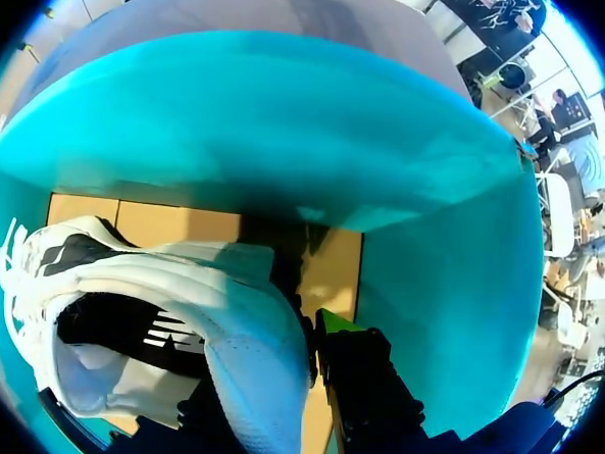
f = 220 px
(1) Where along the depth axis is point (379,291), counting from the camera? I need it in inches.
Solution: 5.1 inches
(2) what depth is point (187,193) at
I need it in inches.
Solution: 4.4 inches
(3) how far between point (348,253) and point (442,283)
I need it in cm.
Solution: 9.2 centimeters
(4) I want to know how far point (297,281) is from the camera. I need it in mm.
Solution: 155 millimeters
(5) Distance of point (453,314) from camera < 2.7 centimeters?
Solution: no
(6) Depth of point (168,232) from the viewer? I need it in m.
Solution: 0.143 meters
